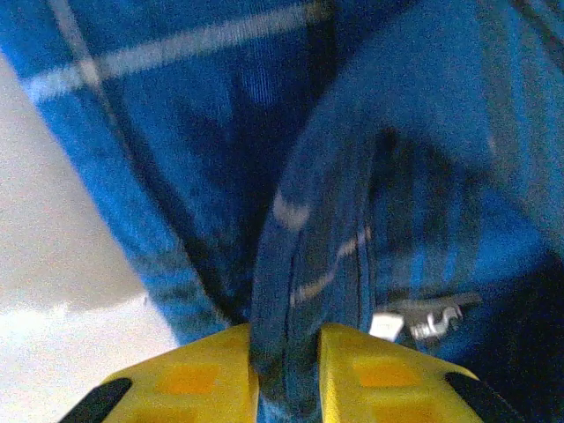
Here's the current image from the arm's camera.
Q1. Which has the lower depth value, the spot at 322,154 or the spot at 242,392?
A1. spot at 242,392

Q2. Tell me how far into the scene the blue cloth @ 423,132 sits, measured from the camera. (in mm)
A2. 97

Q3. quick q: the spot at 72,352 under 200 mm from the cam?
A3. yes

